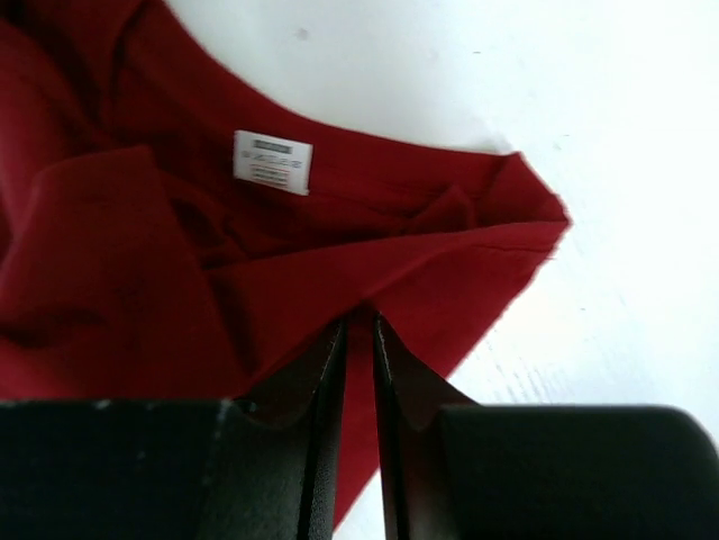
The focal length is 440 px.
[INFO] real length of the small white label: 2.8 centimeters
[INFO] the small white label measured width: 1.7 centimeters
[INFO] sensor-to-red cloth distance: 14.4 centimeters
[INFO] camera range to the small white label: 16.1 centimeters
